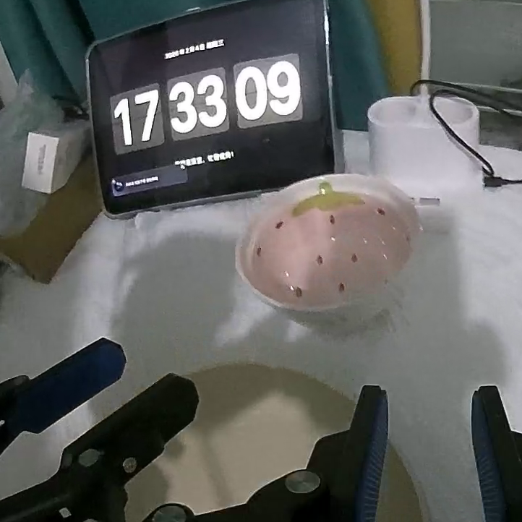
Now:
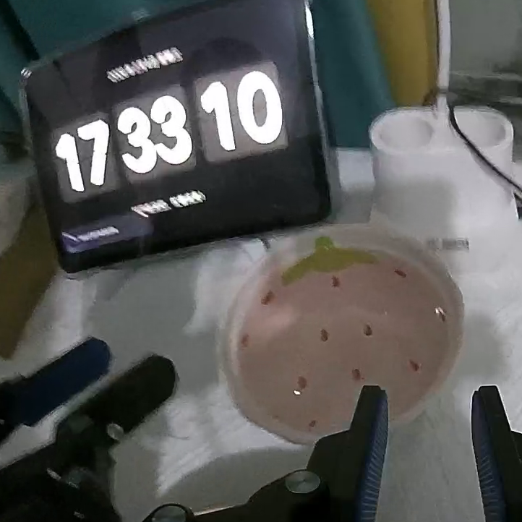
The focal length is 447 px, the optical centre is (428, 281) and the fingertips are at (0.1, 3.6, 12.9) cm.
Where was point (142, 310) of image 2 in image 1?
[173, 242]
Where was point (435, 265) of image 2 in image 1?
[408, 207]
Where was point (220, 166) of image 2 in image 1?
[248, 132]
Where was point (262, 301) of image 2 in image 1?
[274, 226]
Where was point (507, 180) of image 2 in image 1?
[474, 153]
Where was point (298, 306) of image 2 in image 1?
[301, 235]
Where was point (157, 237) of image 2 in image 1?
[191, 186]
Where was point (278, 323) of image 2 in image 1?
[285, 245]
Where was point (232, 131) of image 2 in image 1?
[259, 105]
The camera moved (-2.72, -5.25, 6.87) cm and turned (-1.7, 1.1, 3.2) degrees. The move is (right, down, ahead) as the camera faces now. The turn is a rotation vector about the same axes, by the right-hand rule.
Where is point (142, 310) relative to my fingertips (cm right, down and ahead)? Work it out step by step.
In image 1: (173, 242)
Lens distortion: too large to triangulate
Estimated depth ≈ 27.6 cm
Right of the camera ≈ -20.8 cm
Down from the camera ≈ 2.1 cm
Offset = (right, down, depth) − fingertips = (-20.8, 2.1, 27.6) − (0.1, 3.6, 12.9) = (-20.9, -1.5, 14.7) cm
Would closing now pinch that exact spot? no
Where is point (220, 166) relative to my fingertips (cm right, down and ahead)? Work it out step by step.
In image 1: (248, 132)
Lens distortion: too large to triangulate
Estimated depth ≈ 27.4 cm
Right of the camera ≈ -14.1 cm
Down from the camera ≈ -7.8 cm
Offset = (right, down, depth) − fingertips = (-14.1, -7.8, 27.4) − (0.1, 3.6, 12.9) = (-14.2, -11.4, 14.5) cm
Would closing now pinch that exact spot? no
